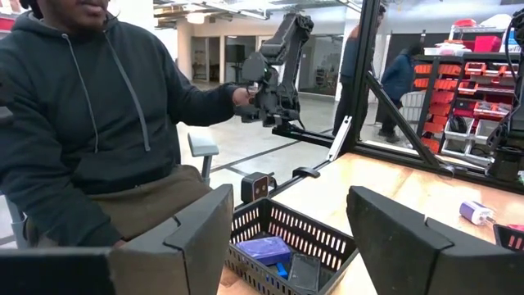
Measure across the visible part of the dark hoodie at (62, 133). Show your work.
True size ~ 36.5 cm
Edge pixels: (7, 195), (153, 35)
Size in pixels = sqrt((153 - 7)**2 + (195 - 35)**2) = 217 px
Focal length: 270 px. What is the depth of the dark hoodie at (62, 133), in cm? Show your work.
Depth = focal length * true size / size in pixels = 270 * 36.5 / 217 = 45.4 cm
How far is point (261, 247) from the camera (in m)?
0.318
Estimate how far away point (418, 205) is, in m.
0.509
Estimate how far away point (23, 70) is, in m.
0.383
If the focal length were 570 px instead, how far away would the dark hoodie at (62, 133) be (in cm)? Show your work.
Depth = focal length * true size / size in pixels = 570 * 36.5 / 217 = 95.9 cm
